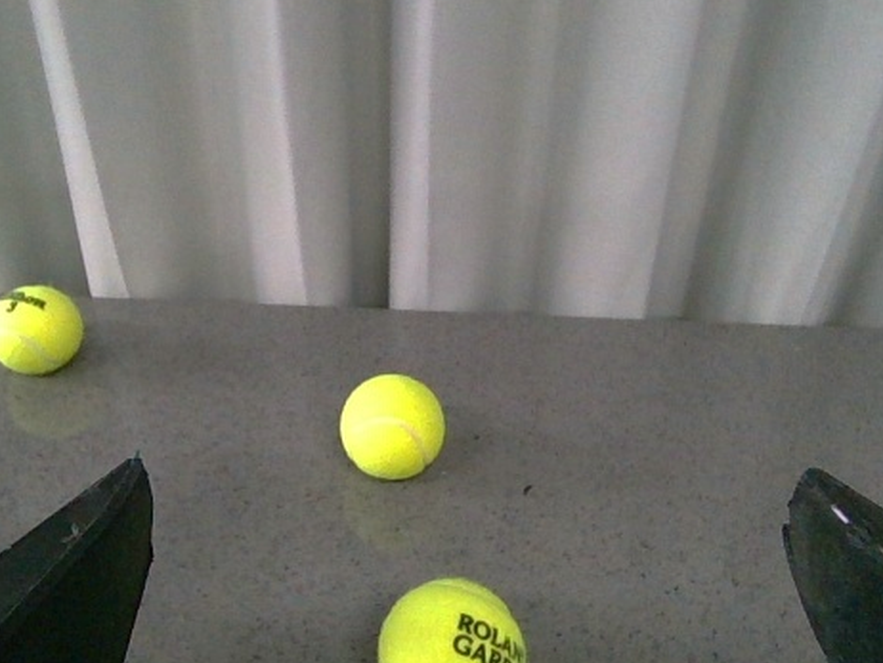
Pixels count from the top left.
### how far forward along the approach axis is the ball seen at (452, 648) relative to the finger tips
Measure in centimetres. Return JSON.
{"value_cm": 13.6}

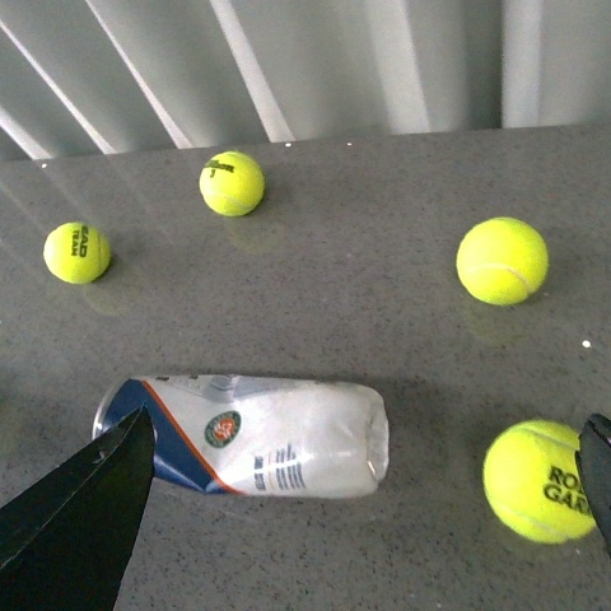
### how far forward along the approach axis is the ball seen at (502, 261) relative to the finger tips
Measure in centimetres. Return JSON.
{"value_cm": 26.4}

